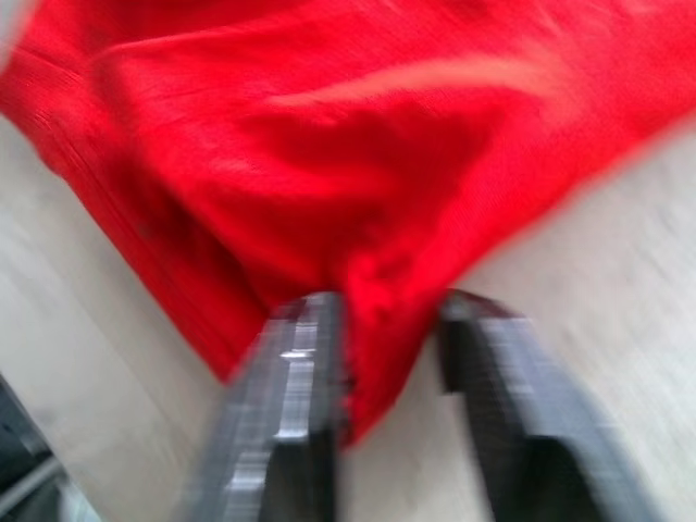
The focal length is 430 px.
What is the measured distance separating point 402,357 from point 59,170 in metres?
0.103

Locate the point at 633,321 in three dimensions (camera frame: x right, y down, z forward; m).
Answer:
(0.068, 0.015, 0.100)

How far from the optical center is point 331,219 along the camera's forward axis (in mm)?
95

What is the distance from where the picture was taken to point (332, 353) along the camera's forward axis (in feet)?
0.229

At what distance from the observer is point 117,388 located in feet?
0.413

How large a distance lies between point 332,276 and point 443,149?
0.119ft

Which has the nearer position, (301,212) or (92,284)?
(301,212)

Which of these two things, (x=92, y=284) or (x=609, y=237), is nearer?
(x=609, y=237)

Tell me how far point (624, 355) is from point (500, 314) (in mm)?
47

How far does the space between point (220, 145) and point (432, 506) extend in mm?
95

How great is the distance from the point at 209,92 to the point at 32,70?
0.058 meters

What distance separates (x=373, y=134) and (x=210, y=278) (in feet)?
0.178

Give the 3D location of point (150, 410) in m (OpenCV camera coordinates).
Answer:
(-0.058, 0.044, 0.123)

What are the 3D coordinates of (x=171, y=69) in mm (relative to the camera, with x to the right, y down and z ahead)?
(-45, -48, 106)

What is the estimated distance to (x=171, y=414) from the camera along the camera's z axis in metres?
0.122

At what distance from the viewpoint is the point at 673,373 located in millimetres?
96

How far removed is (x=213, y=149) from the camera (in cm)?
9.7

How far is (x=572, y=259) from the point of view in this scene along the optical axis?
100 millimetres

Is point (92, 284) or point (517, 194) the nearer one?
point (517, 194)

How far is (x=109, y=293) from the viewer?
0.134m

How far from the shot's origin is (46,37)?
4.77 inches
